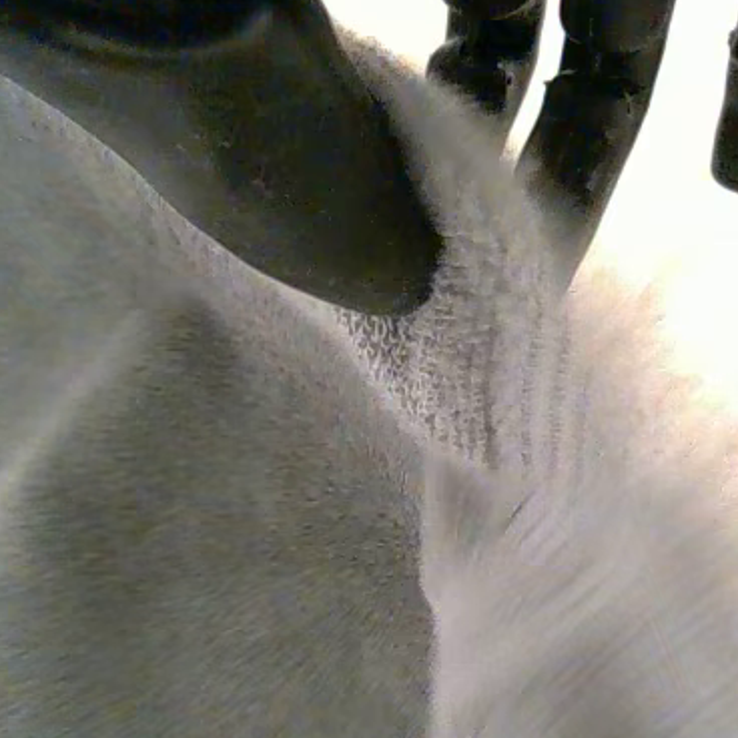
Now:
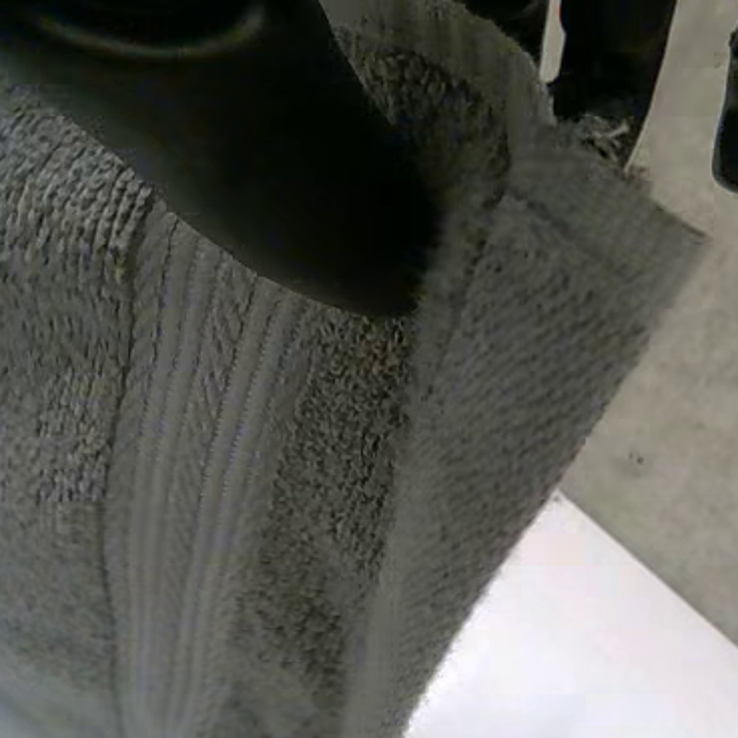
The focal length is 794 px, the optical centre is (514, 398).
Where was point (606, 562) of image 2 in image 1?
out of view
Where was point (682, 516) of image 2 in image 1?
out of view
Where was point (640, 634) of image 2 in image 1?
out of view
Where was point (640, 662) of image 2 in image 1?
out of view
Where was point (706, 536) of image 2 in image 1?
out of view
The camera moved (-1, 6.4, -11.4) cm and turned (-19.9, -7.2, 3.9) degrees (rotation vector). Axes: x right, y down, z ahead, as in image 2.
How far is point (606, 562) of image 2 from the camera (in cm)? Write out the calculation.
In image 1: out of view, so can't triangulate
Estimated depth ≈ 71.9 cm
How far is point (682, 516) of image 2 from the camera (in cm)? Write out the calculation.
In image 1: out of view, so can't triangulate
Estimated depth ≈ 73.7 cm
